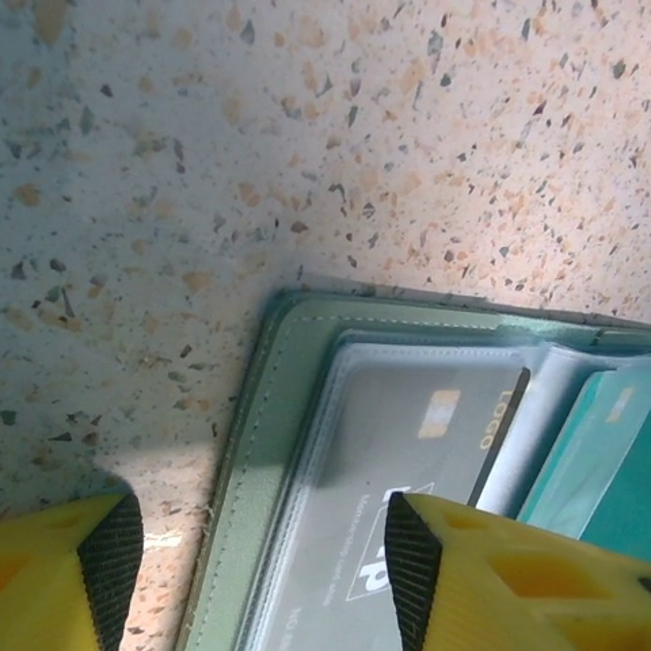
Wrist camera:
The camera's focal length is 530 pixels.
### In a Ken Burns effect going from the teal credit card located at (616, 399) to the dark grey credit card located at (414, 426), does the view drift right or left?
left

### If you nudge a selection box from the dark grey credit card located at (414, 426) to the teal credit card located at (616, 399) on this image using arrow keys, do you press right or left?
right

